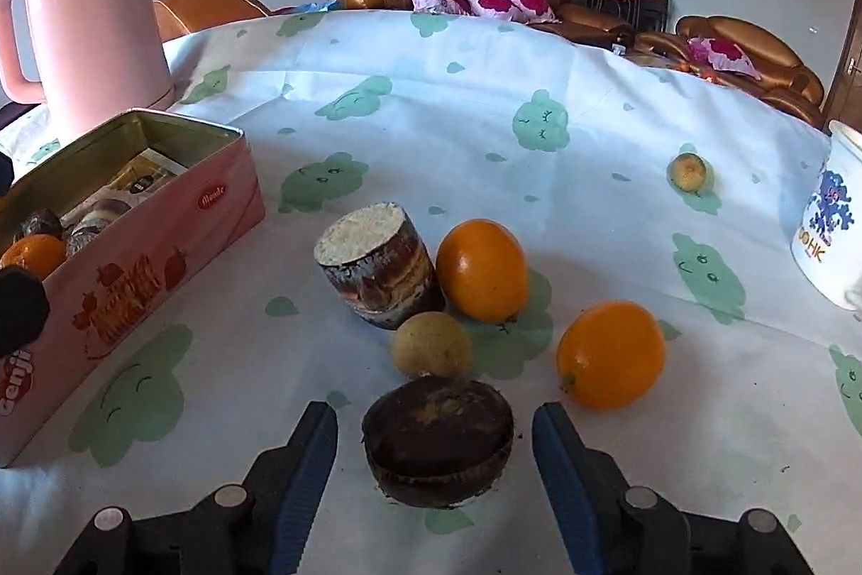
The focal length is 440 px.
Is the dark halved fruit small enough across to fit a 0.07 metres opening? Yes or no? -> Yes.
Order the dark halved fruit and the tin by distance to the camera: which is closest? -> dark halved fruit
